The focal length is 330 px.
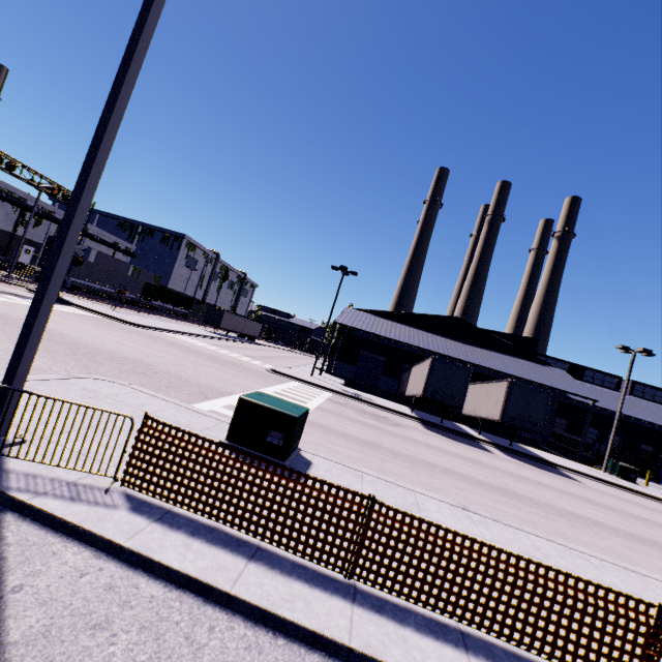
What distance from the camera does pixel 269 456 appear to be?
6852mm

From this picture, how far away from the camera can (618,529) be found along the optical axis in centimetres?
1133

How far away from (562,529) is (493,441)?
14780 millimetres

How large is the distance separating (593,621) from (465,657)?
1532 mm

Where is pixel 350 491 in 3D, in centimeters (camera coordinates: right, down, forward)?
(24, 202, 416)

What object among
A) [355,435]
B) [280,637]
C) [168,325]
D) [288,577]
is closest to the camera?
[280,637]

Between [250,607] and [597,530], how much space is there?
1218cm

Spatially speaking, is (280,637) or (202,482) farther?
(202,482)

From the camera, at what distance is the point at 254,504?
13.9ft

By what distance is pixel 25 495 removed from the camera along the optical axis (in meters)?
3.73

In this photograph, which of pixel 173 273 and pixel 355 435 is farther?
pixel 173 273

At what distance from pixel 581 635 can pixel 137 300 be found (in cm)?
5319

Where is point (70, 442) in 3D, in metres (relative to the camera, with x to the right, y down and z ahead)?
(-4.09, 1.75, 5.20)

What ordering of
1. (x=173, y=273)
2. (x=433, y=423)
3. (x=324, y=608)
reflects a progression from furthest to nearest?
1. (x=173, y=273)
2. (x=433, y=423)
3. (x=324, y=608)

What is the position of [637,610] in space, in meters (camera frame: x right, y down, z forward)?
(3.39, 3.09, 3.66)

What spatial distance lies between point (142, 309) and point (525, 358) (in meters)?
48.3

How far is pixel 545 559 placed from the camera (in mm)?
6406

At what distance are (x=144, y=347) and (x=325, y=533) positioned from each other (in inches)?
686

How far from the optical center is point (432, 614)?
12.7ft

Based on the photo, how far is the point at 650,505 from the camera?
60.6 ft

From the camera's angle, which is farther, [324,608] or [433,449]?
[433,449]

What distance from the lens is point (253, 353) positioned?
3753cm

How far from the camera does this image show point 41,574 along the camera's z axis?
3.02m
